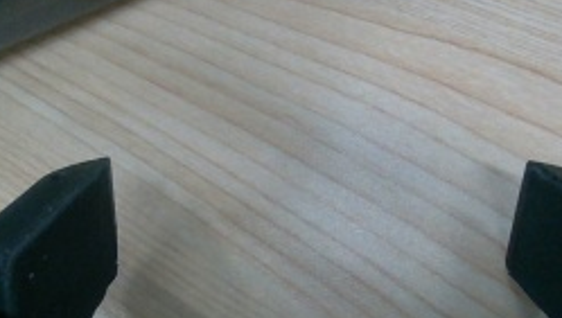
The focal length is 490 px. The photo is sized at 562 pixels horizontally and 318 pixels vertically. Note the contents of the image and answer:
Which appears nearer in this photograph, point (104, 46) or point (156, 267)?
point (156, 267)

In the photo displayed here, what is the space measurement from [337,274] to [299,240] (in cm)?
1.1

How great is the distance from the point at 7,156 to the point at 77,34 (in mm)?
42

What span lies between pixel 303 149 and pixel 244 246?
0.03 m

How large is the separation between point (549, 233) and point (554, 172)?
0.01m

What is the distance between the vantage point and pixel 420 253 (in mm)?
104

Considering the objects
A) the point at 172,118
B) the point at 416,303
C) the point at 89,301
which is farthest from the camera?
the point at 172,118

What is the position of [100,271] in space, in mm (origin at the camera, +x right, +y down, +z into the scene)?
(-31, 19, 83)

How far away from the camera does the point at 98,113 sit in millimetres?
127

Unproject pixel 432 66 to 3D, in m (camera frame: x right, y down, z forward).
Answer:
(0.039, -0.024, 0.129)

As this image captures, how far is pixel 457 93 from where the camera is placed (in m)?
0.12

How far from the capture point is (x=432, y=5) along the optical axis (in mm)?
140

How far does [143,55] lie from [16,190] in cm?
4.9

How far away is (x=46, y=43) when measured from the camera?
0.14 metres

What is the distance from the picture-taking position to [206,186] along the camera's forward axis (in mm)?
115

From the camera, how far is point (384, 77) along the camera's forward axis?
0.420 ft

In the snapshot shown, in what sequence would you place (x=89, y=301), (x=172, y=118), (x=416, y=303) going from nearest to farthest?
(x=89, y=301) < (x=416, y=303) < (x=172, y=118)

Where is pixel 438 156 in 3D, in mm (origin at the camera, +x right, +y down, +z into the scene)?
(37, -1, 116)

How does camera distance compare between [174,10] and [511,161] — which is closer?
[511,161]

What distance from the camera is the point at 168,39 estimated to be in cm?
13.9

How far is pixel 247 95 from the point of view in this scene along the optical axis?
0.13 m

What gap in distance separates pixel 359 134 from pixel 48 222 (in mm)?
75

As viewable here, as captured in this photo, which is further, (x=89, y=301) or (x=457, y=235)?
(x=457, y=235)
